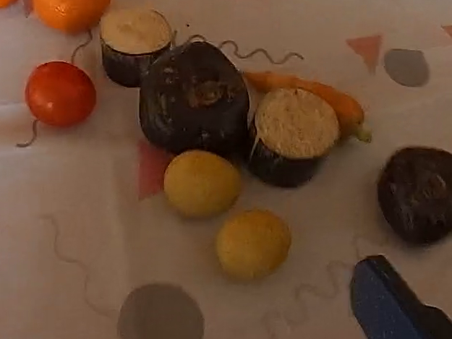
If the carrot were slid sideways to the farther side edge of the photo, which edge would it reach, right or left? left
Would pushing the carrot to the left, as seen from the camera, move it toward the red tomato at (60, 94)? yes
